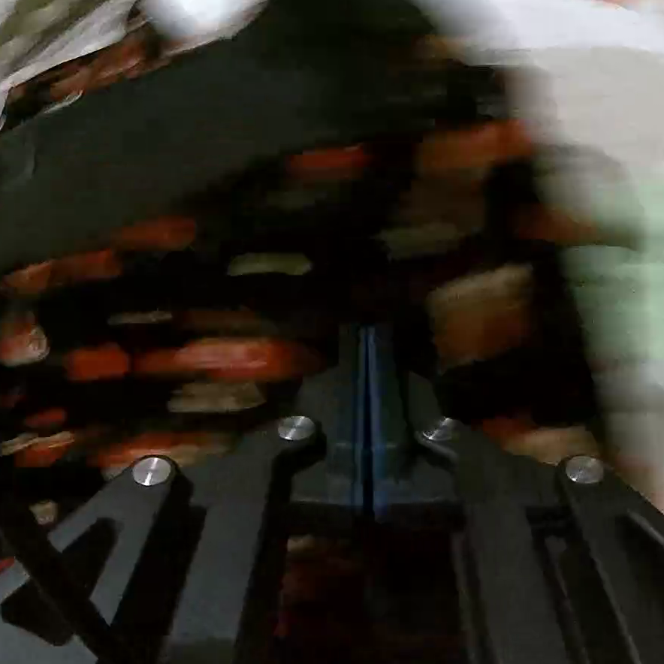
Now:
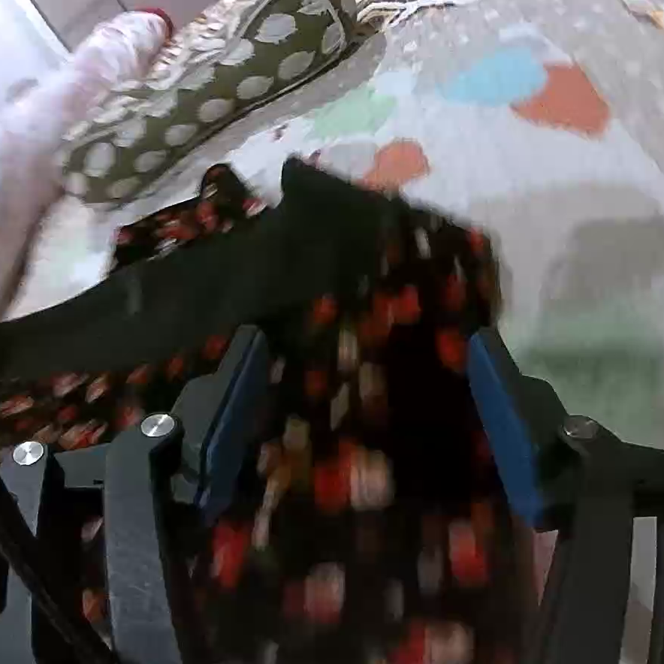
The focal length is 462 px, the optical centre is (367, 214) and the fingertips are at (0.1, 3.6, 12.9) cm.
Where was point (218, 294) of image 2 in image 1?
[153, 144]
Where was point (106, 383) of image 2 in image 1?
out of view
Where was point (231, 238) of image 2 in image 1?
[174, 71]
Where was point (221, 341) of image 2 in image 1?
[159, 221]
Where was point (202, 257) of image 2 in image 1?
[128, 98]
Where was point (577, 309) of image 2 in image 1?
[641, 180]
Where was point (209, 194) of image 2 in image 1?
[138, 25]
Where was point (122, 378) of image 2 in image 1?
[2, 280]
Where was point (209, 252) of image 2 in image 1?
[138, 91]
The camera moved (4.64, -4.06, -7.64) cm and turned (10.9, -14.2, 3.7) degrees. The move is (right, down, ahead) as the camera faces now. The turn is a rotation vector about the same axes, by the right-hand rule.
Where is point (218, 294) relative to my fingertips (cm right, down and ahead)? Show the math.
Same point in image 1: (153, 144)
Lens distortion: too large to triangulate
Estimated depth ~ 27.6 cm
Right of the camera ~ -9.4 cm
Down from the camera ~ 5.0 cm
From the fingertips = (right, down, depth) - fingertips = (-9.4, 5.0, 27.6) - (0.1, 3.6, 12.9) = (-9.5, 1.4, 14.7) cm
Between the fingers? no
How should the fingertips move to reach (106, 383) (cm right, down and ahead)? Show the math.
Same point in image 1: out of view, so can't triangulate
Estimated depth ~ 27.1 cm
Right of the camera ~ -18.4 cm
Down from the camera ~ 11.9 cm
From the fingertips = (right, down, depth) - fingertips = (-18.4, 11.9, 27.1) - (0.1, 3.6, 12.9) = (-18.5, 8.3, 14.2) cm
Between the fingers? no
